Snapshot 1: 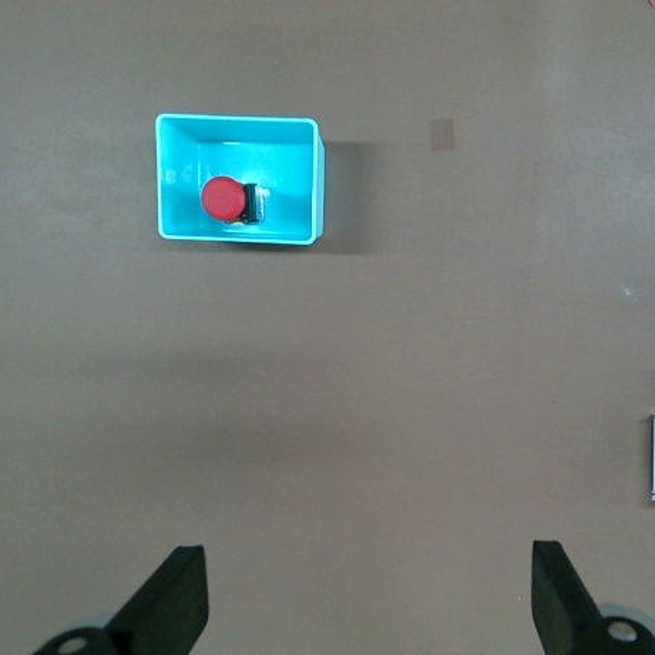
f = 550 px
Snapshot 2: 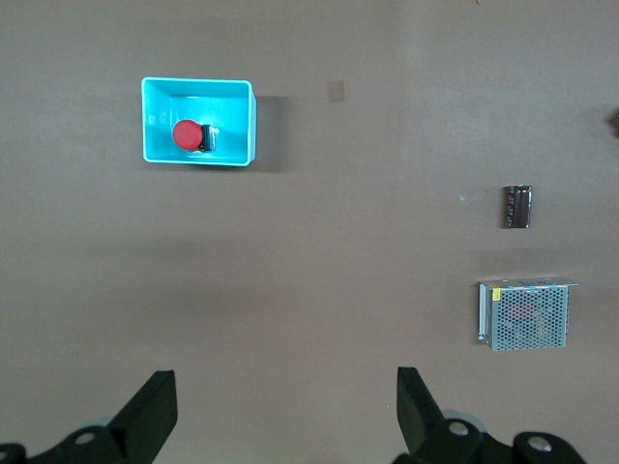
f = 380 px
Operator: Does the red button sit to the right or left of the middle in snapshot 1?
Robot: left
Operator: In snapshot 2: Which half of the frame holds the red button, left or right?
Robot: left
